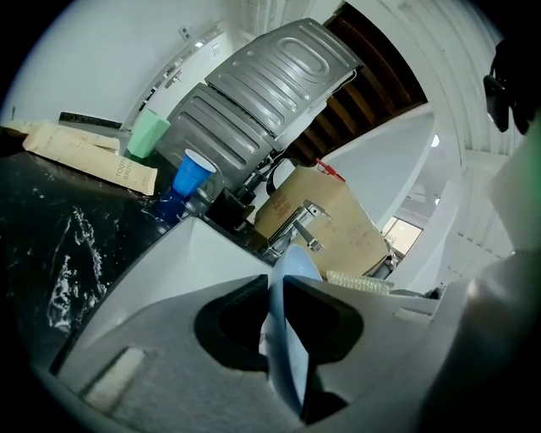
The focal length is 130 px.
Q1. What's farther from the viewpoint: the blue cup or the spot at column 253, row 106? Format: JSON
A1. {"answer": "spot at column 253, row 106"}

